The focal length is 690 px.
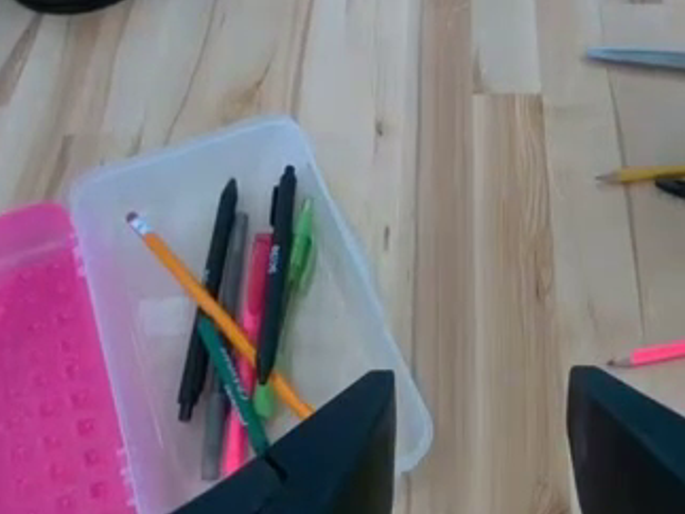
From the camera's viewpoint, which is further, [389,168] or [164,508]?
[389,168]

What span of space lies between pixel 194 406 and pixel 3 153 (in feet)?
0.749

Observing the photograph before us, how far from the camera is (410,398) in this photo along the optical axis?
0.320 m

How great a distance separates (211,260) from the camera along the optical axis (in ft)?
1.259

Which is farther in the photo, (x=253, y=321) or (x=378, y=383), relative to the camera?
(x=253, y=321)

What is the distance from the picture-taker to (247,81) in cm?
46.8

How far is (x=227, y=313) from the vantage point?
369 mm

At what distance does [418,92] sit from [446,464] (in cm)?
23.7

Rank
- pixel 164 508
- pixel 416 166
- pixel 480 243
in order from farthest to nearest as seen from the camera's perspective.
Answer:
pixel 416 166 > pixel 480 243 > pixel 164 508

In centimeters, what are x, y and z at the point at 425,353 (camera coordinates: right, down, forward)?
(4.4, 5.0, 35.5)

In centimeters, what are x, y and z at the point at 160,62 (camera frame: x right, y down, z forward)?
(-12.2, -13.1, 48.8)

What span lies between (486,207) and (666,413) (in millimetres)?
317

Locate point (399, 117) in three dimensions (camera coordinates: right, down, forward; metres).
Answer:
(0.037, -0.087, 0.435)

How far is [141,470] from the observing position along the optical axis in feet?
1.033

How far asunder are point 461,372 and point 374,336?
0.048 meters

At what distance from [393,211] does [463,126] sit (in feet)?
0.246

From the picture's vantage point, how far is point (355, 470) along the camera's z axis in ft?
0.237

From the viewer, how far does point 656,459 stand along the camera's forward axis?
0.070 meters

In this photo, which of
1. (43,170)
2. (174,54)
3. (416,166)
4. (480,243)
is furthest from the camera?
(174,54)

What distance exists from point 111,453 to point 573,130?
315 mm

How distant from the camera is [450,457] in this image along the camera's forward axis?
0.327m

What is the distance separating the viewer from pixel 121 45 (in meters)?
0.501

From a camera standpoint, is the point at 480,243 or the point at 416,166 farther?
the point at 416,166
